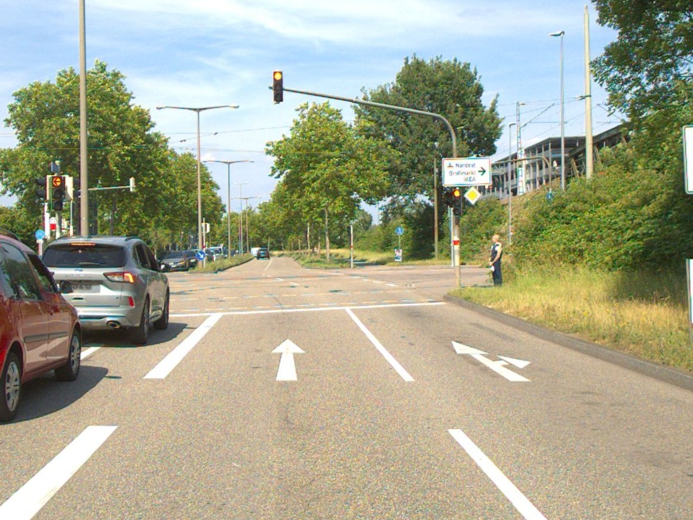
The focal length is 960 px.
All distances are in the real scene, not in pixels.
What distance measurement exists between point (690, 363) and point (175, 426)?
6491mm

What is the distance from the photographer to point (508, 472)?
682 cm

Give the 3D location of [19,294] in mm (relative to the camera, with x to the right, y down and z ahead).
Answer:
(-2955, 299, 8600)

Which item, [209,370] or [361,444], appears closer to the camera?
[361,444]

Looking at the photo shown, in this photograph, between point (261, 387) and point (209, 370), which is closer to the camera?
point (261, 387)

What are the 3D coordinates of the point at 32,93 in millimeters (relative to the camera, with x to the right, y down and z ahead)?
(-20840, -10523, 63089)

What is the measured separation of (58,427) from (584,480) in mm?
4339

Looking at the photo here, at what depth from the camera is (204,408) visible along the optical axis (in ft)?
30.2

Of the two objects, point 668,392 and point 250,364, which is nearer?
point 668,392

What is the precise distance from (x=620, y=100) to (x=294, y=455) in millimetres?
13927

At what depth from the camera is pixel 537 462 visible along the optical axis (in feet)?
23.1

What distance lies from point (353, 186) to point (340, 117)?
602cm

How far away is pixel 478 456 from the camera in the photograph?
7149 mm

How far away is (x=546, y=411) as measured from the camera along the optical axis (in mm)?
9273

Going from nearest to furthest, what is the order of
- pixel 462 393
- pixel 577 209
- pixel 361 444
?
pixel 361 444 < pixel 462 393 < pixel 577 209

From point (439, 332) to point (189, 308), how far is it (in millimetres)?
8267

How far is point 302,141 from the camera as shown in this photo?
7799 centimetres

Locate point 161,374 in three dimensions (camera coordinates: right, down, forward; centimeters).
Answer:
(-224, 132, 1156)

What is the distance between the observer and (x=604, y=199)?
112ft

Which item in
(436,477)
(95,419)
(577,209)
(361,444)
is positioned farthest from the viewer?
(577,209)

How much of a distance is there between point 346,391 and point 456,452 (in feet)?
10.3

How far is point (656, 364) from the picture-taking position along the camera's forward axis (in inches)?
475

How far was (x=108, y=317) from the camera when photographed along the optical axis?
14.2 m
